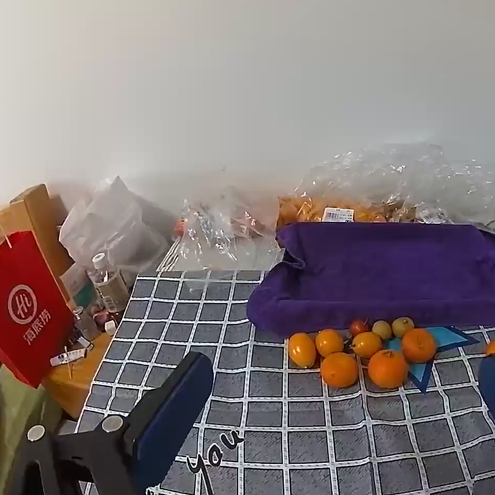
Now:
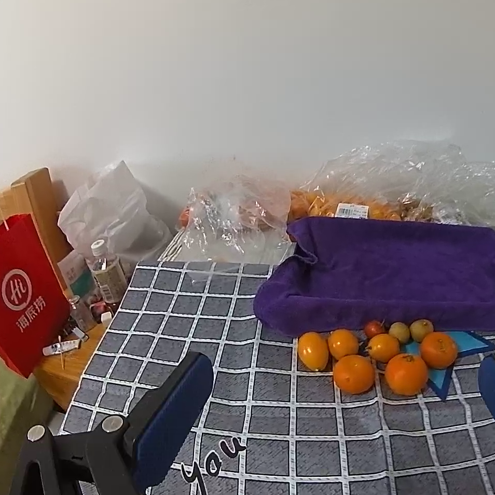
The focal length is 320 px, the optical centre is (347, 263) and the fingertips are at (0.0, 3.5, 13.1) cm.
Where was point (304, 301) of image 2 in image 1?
[294, 304]
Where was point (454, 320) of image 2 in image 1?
[436, 316]
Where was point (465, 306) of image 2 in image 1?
[447, 303]
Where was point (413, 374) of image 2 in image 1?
[393, 368]
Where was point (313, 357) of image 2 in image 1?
[302, 356]
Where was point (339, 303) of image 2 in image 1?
[327, 305]
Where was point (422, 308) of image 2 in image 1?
[405, 307]
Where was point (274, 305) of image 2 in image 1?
[266, 309]
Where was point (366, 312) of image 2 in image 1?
[352, 312]
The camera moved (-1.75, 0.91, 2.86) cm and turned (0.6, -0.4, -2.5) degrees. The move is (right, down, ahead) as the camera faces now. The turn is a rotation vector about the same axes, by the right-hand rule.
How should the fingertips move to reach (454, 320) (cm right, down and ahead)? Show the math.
In image 1: (436, 316)
Lens distortion: too large to triangulate
Estimated depth ≈ 36.1 cm
Right of the camera ≈ 12.8 cm
Down from the camera ≈ 6.8 cm
Offset = (right, down, depth) − fingertips = (12.8, 6.8, 36.1) − (0.0, 3.5, 13.1) = (12.8, 3.3, 23.0) cm
Between the fingers? no
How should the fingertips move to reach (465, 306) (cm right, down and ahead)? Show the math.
In image 1: (447, 303)
Lens distortion: too large to triangulate
Estimated depth ≈ 35.4 cm
Right of the camera ≈ 13.9 cm
Down from the camera ≈ 5.1 cm
Offset = (right, down, depth) − fingertips = (13.9, 5.1, 35.4) − (0.0, 3.5, 13.1) = (13.9, 1.6, 22.3) cm
Between the fingers? no
